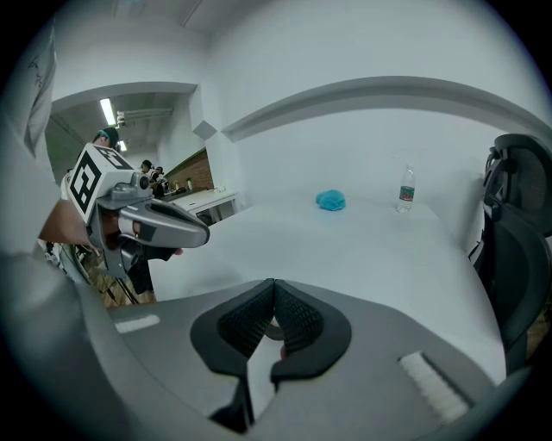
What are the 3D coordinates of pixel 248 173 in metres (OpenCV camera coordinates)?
(-0.321, -0.505, 1.434)

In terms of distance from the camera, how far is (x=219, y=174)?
1507 mm

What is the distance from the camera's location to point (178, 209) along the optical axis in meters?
0.15

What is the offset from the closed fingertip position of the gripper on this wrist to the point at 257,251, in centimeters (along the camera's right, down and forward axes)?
(-5.2, 5.2, 28.1)

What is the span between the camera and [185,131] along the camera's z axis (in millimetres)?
1963

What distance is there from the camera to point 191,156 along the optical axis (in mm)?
2128

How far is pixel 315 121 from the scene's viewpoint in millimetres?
815

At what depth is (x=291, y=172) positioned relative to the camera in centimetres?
109.9

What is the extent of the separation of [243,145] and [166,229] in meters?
1.48

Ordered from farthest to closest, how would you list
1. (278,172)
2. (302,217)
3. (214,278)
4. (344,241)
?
(278,172), (302,217), (344,241), (214,278)

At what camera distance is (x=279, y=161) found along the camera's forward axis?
113.4 centimetres

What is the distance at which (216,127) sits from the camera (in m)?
1.22

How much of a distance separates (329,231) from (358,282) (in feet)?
0.74

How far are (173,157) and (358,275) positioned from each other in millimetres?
4170

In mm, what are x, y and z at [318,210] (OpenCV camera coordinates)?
(204, -34, 619)

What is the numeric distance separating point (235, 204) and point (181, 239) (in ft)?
4.50

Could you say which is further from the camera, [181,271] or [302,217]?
[302,217]

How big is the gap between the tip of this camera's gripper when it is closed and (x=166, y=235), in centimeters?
12.0

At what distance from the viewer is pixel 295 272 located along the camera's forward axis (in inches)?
11.61

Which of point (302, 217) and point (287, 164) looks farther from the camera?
point (287, 164)

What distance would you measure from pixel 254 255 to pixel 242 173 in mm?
1341

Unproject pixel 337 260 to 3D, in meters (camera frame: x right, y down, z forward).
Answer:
(0.154, 0.110, 0.306)

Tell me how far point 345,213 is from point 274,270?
0.43 m

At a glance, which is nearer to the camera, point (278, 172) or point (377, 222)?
point (377, 222)

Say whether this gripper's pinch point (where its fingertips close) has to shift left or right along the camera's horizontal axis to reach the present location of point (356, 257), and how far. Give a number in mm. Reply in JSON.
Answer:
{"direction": "right", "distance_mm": 213}

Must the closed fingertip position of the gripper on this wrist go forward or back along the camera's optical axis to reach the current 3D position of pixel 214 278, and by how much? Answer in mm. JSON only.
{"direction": "forward", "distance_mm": 192}

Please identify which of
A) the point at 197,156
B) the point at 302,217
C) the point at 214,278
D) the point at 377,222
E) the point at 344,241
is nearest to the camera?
the point at 214,278
